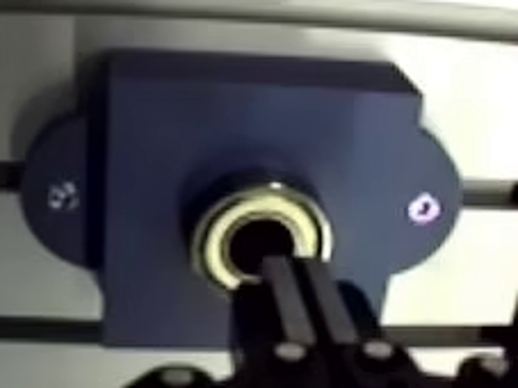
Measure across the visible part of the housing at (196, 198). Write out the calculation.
True size ≈ 11.8 cm
Edges: (19, 198), (462, 198)
Apparent size = 462 − 19 = 443 px
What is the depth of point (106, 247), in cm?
21.5
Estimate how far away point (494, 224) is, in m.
0.242
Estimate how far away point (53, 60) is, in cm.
22.1
